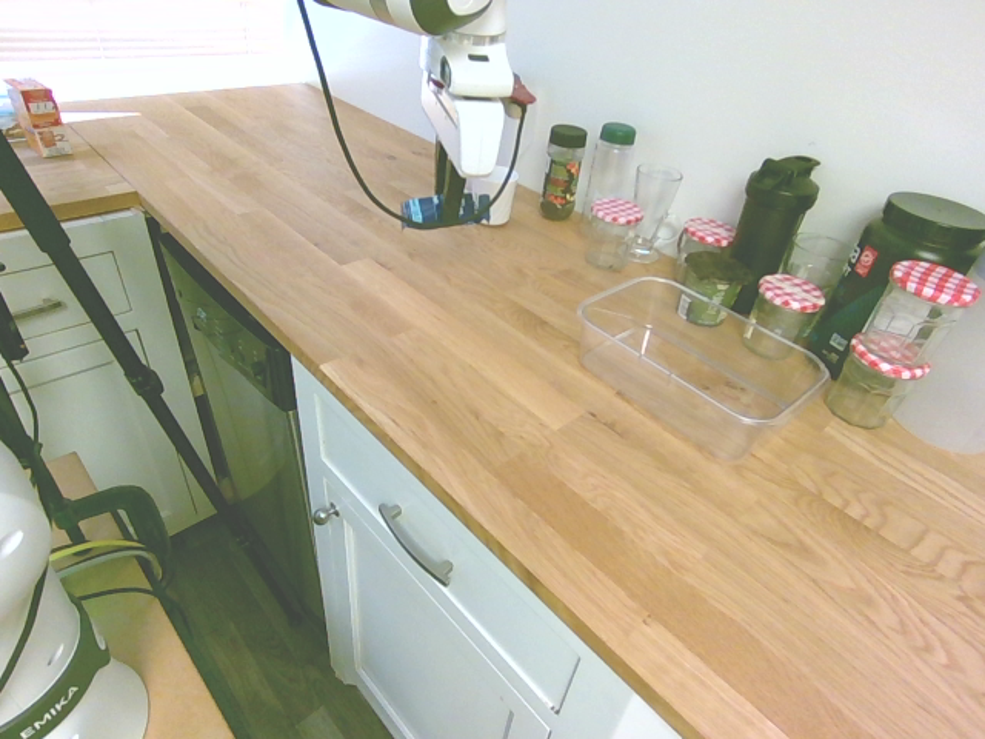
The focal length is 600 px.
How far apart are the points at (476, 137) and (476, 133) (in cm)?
0.4
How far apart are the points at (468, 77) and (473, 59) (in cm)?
2.7
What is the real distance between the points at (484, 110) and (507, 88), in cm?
3.0
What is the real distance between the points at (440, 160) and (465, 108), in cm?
14.1
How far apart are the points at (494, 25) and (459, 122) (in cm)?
10.2
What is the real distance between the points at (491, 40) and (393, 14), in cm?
11.9
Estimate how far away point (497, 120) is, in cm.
59.7
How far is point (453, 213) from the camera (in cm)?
73.7
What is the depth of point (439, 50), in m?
0.587
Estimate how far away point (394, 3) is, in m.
0.501
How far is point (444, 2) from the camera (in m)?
0.498
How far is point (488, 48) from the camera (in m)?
0.597
